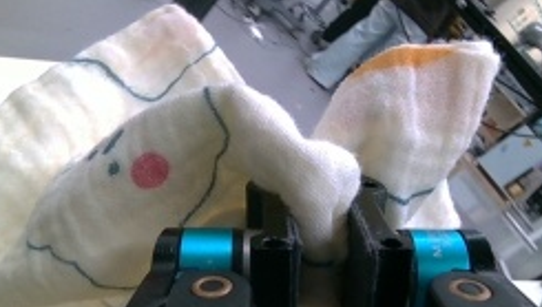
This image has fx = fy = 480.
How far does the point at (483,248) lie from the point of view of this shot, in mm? 81 mm.
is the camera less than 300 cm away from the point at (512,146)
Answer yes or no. No.
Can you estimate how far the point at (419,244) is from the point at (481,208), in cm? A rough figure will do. 495 cm.
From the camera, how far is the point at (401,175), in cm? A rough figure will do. 11 cm.
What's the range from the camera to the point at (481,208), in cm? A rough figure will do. 459 cm.
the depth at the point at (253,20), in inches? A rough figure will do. 132 in.
